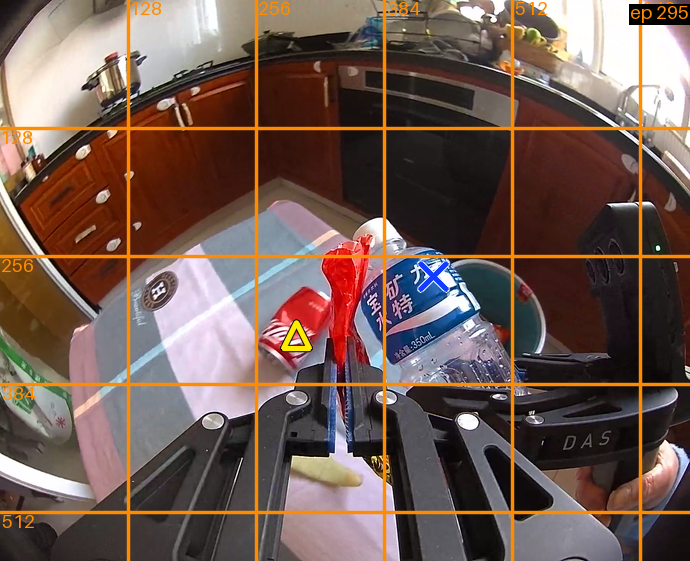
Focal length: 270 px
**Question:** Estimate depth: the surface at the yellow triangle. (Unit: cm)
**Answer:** Around 28.1 centimetres

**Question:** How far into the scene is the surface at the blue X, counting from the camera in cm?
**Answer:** Around 13.8 centimetres

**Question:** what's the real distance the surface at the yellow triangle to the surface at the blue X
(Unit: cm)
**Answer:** Around 18.3 centimetres

